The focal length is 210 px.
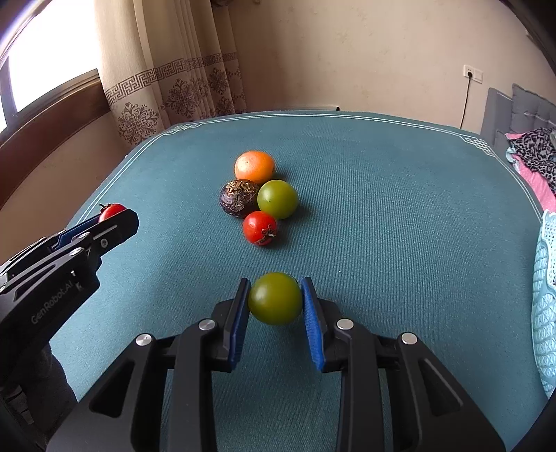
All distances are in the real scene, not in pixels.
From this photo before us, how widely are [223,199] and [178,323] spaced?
0.115m

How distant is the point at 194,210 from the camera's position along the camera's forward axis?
21.0 centimetres

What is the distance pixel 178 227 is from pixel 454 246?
0.863 feet

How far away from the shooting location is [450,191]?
0.609 ft

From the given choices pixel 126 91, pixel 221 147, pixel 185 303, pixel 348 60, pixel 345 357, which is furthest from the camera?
pixel 348 60

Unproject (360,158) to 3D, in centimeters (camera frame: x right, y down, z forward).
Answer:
(10.5, -8.9, 24.1)

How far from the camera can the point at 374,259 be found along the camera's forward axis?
15.1 cm

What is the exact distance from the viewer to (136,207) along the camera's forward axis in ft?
0.750

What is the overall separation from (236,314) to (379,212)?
0.157 meters

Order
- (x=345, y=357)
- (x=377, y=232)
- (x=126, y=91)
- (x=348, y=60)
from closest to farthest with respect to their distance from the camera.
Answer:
(x=345, y=357) < (x=377, y=232) < (x=126, y=91) < (x=348, y=60)

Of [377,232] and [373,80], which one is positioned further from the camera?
[373,80]

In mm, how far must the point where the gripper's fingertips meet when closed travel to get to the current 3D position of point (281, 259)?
36

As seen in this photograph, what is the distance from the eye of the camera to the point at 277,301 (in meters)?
0.101

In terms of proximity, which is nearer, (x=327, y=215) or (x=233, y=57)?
(x=327, y=215)

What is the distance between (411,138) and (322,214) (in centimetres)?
24.3

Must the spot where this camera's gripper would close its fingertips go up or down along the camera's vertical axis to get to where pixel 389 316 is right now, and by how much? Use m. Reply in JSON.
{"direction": "down", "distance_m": 0.021}

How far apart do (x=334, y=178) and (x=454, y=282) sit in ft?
0.522

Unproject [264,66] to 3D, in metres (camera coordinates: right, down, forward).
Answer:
(-0.070, -0.986, 1.014)

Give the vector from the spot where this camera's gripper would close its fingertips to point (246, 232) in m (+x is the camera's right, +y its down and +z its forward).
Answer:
(-0.024, -0.035, 0.036)

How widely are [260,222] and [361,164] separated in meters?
0.153

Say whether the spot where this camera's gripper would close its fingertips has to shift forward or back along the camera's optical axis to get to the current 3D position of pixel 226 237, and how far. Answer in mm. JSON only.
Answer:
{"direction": "forward", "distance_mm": 53}

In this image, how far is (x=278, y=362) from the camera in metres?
0.112

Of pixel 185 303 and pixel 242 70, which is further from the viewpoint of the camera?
pixel 242 70

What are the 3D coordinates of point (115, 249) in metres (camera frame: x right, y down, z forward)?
(-0.179, 0.022, 0.187)

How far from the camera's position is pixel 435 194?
185mm

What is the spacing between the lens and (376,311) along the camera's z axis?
4.90 inches

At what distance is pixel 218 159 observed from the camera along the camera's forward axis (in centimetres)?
27.2
